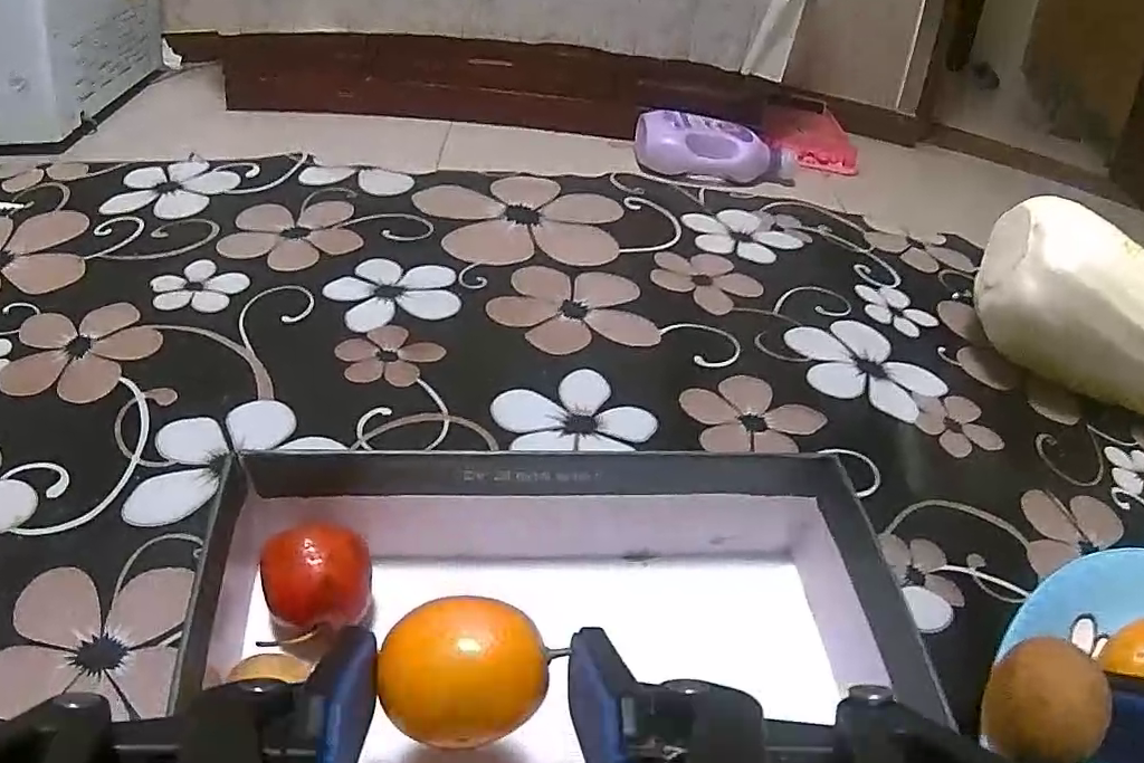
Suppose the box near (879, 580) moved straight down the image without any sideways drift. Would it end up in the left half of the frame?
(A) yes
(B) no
(B)
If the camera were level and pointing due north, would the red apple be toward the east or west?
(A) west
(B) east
(A)
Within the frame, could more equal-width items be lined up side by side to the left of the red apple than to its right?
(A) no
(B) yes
(A)
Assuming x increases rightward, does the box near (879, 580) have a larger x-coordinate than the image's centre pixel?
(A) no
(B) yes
(B)
